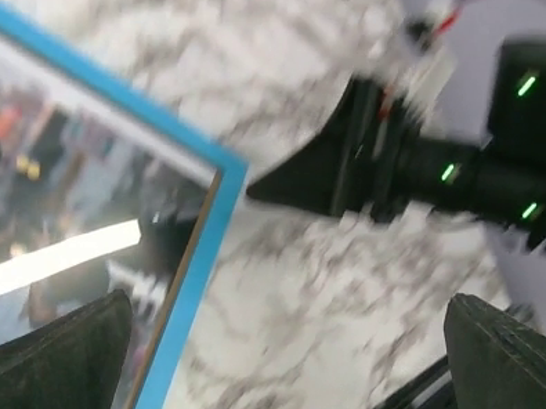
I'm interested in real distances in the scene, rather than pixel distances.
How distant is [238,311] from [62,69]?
25.0 cm

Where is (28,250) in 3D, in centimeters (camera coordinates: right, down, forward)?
(-17.3, 3.3, 39.5)

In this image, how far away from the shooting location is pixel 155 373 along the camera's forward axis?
415mm

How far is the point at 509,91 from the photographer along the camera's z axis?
324 millimetres

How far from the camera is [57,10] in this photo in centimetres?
47.5

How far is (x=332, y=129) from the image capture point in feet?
1.22

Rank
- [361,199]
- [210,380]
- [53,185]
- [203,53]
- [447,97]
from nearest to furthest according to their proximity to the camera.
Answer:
[361,199] → [53,185] → [210,380] → [203,53] → [447,97]

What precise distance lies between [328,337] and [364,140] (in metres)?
0.26

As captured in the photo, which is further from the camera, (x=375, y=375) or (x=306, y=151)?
(x=375, y=375)

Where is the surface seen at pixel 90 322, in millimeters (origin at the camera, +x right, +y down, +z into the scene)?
(-41, 27, 125)

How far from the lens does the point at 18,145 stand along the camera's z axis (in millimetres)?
414

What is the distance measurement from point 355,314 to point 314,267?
2.82 inches

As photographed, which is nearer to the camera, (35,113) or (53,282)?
(53,282)

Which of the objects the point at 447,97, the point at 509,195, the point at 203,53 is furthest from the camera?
the point at 447,97

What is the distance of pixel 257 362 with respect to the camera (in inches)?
19.16

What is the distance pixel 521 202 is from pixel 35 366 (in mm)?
322

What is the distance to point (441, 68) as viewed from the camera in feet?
1.31

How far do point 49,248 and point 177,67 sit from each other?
0.22 m

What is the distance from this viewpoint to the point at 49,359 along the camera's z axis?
10.4 centimetres

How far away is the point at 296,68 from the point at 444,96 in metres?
0.27

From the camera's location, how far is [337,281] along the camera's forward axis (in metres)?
0.57

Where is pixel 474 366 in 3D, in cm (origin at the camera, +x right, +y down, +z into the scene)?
(4.6, 3.7, 11.7)
